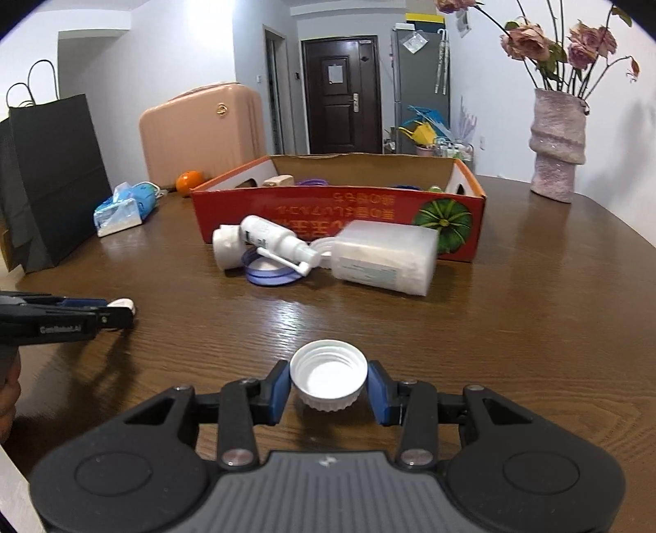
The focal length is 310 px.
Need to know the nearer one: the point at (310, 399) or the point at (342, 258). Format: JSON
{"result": "point at (310, 399)"}

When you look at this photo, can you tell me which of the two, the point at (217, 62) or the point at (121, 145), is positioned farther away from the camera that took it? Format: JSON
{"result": "point at (121, 145)"}

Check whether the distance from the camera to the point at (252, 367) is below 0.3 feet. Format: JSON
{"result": false}

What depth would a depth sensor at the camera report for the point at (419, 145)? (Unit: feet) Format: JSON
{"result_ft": 8.1}

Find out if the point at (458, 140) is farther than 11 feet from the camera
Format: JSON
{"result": false}

